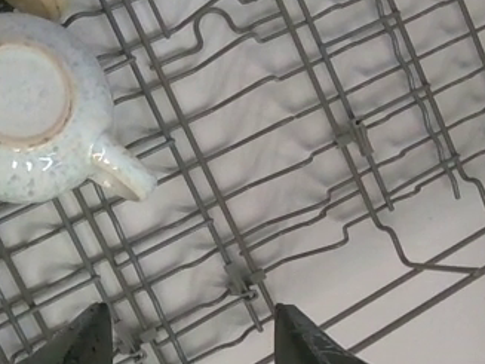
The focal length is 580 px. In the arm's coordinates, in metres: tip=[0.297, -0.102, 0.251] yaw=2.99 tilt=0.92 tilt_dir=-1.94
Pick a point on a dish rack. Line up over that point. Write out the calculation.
Dish rack: pixel (368, 118)
Where the gripper would land: (96, 281)
Gap right in the picture: about 0.196 m
Gap up in the picture: about 0.116 m
Picture right, in the arm's axes = (cos(yaw), sin(yaw)) = (cos(2.99), sin(2.99)) = (-0.989, 0.151)
Picture up, in the arm's axes = (-sin(yaw), cos(yaw)) = (-0.151, -0.989)
Move = gap right * picture right + gap up * picture up = 0.196 * (-0.989, 0.151) + 0.116 * (-0.151, -0.989) = (-0.211, -0.085) m
Target = tip + move = (0.297, -0.102) + (-0.211, -0.085) = (0.086, -0.187) m
Distance to move = sqrt((-0.211)^2 + (-0.085)^2) = 0.227 m
Lined up before moving (within 0.02 m)? 0.227 >= 0.02, so no
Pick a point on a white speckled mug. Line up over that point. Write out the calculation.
White speckled mug: pixel (15, 95)
Where the gripper would land: (96, 281)
Gap right in the picture: about -0.048 m
Gap up in the picture: about 0.092 m
Picture right, in the arm's axes = (cos(yaw), sin(yaw)) = (cos(2.99), sin(2.99)) = (-0.989, 0.151)
Picture up, in the arm's axes = (-sin(yaw), cos(yaw)) = (-0.151, -0.989)
Move = gap right * picture right + gap up * picture up = -0.048 * (-0.989, 0.151) + 0.092 * (-0.151, -0.989) = (0.034, -0.098) m
Target = tip + move = (0.297, -0.102) + (0.034, -0.098) = (0.331, -0.200) m
Distance to move = sqrt(0.034^2 + (-0.098)^2) = 0.104 m
Lined up before moving (within 0.02 m)? 0.104 >= 0.02, so no
